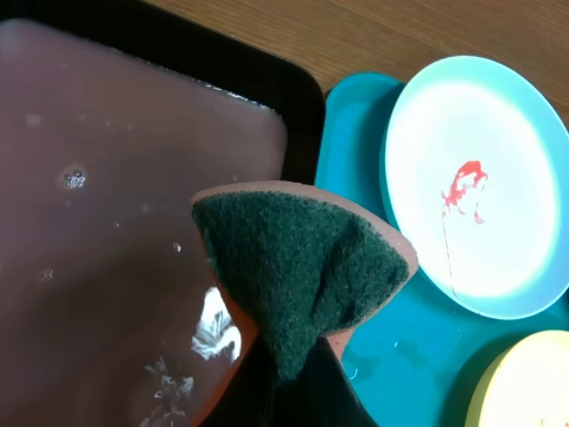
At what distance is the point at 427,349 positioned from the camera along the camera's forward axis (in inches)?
9.59

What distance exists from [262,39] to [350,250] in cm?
23.2

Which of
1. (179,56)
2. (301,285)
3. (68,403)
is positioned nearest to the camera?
(301,285)

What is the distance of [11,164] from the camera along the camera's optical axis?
0.189 m

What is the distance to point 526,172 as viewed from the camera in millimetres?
302

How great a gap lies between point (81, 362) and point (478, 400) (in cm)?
23.1

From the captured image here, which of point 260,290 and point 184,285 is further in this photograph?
point 184,285

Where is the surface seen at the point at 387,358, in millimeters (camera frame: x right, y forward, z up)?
(62, 232, -88)

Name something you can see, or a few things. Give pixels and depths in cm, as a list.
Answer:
- black tray [299,101]: 23.3 cm
- green sponge [311,267]: 7.6 cm

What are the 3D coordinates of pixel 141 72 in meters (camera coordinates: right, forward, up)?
(-0.084, 0.225, 0.082)

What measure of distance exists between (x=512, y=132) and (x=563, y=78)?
0.150 m

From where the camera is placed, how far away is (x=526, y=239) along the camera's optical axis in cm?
29.3

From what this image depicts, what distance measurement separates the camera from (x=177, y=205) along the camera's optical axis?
0.213 m

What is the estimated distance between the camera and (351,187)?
0.256m

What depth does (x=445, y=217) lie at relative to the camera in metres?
0.271

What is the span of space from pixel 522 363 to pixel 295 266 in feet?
0.855

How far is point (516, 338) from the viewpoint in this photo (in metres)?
0.271

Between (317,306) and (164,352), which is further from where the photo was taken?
(164,352)
